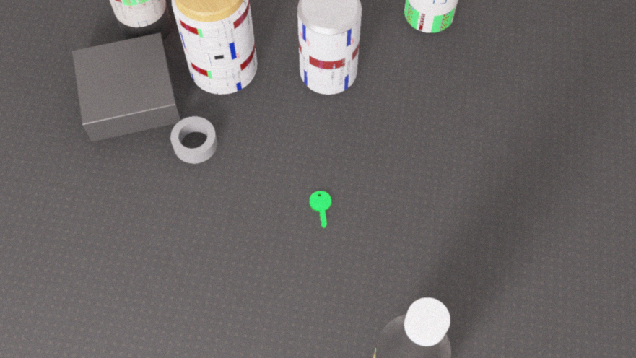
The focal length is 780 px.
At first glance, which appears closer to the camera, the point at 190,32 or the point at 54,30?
the point at 190,32

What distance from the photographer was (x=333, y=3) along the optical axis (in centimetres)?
80.3

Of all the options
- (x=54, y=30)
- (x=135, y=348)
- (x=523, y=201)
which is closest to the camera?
(x=135, y=348)

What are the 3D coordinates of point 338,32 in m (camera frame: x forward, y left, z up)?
(0.790, -0.021, 0.149)

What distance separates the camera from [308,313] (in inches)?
30.89

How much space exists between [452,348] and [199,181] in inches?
12.60

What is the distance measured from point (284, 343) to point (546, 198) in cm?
32.1

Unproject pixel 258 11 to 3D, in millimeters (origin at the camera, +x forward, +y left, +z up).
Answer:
(950, 72, 204)

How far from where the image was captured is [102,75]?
0.863m

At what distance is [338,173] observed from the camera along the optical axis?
2.799 feet

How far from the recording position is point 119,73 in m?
0.864

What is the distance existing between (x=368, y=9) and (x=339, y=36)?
0.563 feet

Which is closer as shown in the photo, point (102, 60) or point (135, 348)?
point (135, 348)

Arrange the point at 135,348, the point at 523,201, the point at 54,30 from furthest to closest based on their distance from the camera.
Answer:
1. the point at 54,30
2. the point at 523,201
3. the point at 135,348

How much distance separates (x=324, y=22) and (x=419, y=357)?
0.366 metres

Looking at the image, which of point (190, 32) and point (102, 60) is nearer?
point (190, 32)

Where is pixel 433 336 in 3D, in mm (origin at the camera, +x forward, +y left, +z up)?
(540, -80, -109)

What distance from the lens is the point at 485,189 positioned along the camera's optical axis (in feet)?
2.770

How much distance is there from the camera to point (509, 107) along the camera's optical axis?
88.9 centimetres

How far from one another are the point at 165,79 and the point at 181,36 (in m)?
0.058

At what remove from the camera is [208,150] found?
84.8 centimetres

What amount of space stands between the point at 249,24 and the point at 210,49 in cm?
5.0

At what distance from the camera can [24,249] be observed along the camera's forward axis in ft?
2.676
